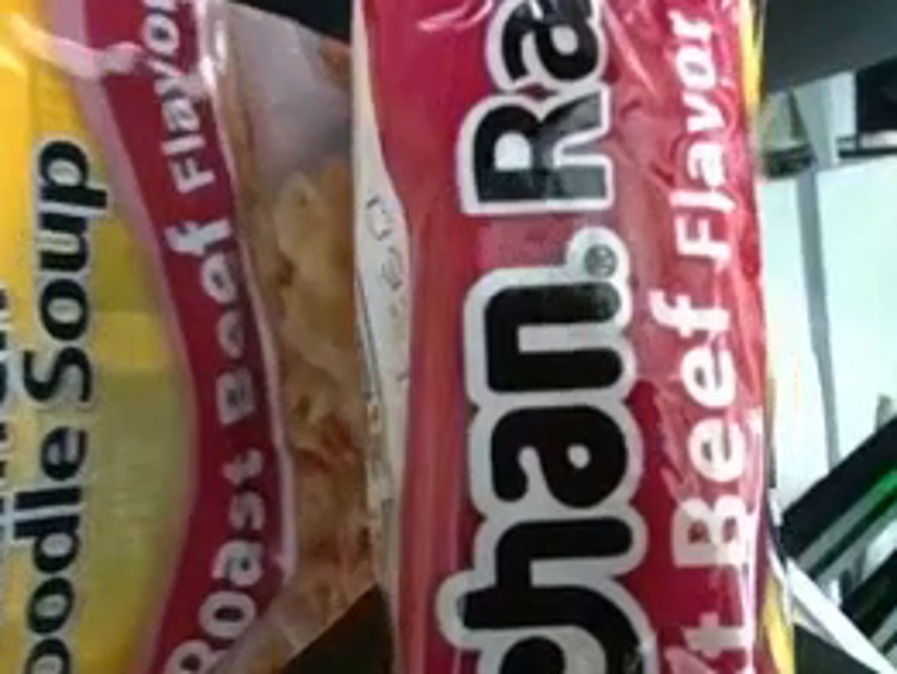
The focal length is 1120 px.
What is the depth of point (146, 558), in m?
0.13
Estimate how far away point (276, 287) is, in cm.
14.6
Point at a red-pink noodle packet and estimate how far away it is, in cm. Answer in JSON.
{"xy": [582, 421], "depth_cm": 7.1}
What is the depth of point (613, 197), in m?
0.07
